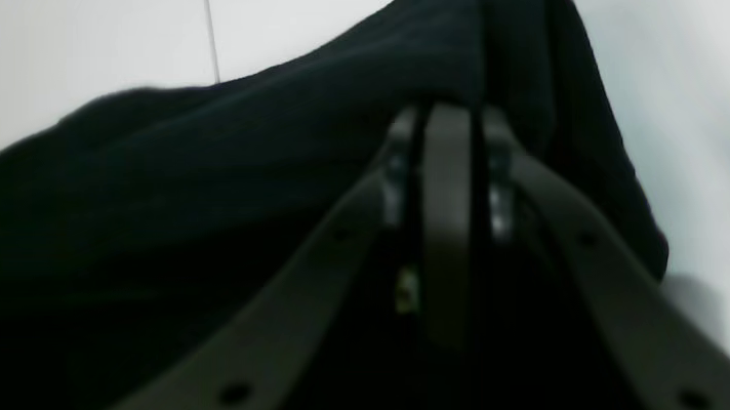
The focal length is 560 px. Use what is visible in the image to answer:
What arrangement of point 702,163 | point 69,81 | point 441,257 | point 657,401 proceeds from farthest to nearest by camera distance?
point 69,81 → point 702,163 → point 441,257 → point 657,401

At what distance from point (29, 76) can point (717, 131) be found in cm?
26.6

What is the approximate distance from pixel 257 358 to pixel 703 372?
0.05 metres

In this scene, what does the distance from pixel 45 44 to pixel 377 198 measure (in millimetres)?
213

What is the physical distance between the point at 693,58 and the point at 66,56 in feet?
0.79

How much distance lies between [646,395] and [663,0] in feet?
0.53

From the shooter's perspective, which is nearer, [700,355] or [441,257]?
[700,355]

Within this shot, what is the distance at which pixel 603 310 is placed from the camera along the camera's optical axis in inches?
2.61

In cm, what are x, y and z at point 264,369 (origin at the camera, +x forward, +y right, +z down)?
(6.4, -1.1, 1.8)

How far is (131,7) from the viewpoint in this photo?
0.24 meters

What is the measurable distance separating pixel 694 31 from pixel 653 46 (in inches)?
0.54

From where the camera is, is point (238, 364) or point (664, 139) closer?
point (238, 364)

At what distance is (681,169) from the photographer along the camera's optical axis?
170 mm

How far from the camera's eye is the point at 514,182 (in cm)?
9.3

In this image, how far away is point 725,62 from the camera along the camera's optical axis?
0.541 feet

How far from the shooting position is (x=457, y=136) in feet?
0.34

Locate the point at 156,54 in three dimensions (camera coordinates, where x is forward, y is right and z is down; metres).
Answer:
(0.234, -0.079, -0.059)

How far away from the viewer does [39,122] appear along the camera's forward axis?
0.832 ft

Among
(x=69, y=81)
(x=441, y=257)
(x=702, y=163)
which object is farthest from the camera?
(x=69, y=81)

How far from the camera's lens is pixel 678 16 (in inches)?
6.67

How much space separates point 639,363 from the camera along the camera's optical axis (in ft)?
0.19

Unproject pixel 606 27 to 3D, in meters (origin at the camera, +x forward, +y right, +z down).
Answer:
(0.177, 0.081, -0.060)

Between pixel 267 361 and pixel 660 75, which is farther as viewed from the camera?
pixel 660 75
